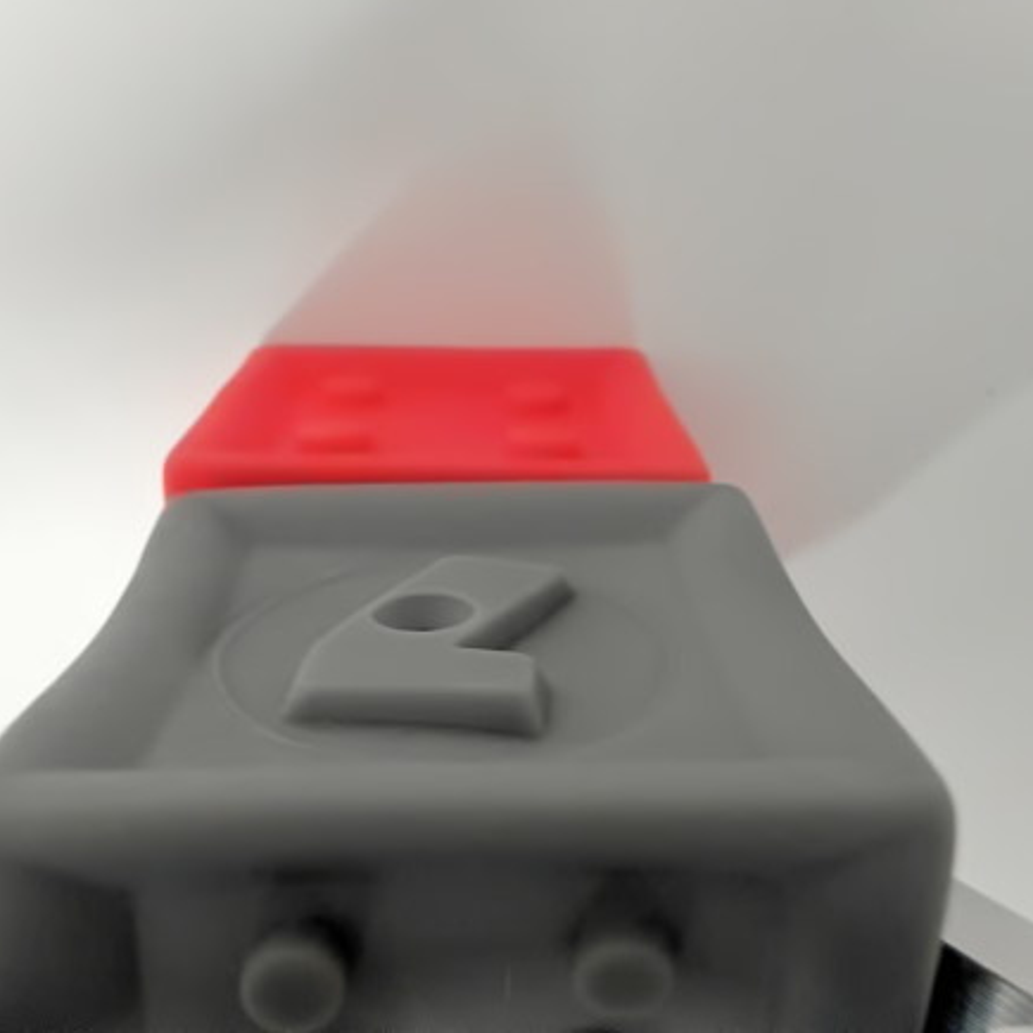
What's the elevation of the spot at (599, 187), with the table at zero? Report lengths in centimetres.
0.0 centimeters

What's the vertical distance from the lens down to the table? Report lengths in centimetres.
16.5 centimeters

